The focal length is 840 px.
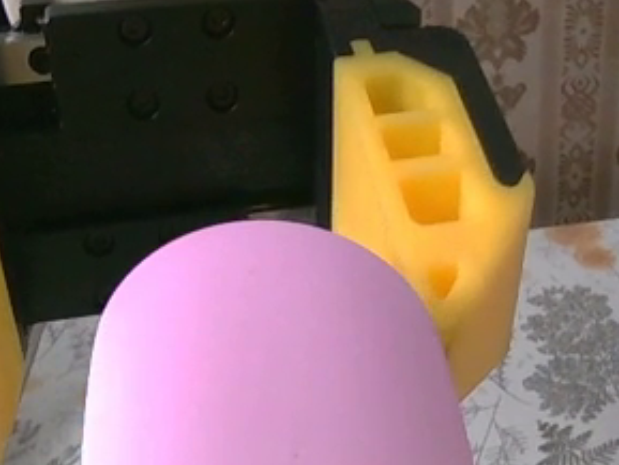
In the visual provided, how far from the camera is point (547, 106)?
751 mm

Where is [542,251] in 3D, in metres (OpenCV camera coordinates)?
(0.191, 0.016, 0.697)

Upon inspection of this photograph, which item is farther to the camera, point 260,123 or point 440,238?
point 260,123

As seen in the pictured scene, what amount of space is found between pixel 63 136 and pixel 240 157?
35mm

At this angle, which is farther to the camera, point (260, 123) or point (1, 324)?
point (260, 123)

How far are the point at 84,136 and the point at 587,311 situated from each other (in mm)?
532

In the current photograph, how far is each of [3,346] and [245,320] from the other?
5.7cm

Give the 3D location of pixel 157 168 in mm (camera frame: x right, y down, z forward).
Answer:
(-31, -13, 168)

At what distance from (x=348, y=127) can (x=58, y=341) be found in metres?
0.582

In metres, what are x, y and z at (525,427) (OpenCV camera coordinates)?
(0.137, 0.124, 0.533)

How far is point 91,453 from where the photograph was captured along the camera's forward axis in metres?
0.082

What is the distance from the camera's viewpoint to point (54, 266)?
6.48 inches

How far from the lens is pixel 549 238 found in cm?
71.2

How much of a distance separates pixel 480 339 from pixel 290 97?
0.221ft

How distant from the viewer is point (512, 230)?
12.7 centimetres

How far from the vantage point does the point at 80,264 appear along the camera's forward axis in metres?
0.166

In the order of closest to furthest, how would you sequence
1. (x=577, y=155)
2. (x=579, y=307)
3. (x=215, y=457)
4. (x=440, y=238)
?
1. (x=215, y=457)
2. (x=440, y=238)
3. (x=579, y=307)
4. (x=577, y=155)

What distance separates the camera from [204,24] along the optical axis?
15.9 cm

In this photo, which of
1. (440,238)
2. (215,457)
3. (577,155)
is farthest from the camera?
(577,155)

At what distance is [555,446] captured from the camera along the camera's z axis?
51.8 centimetres

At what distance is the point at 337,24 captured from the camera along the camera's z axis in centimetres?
15.5

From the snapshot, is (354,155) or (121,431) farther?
(354,155)

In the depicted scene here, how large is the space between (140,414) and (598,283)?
617mm
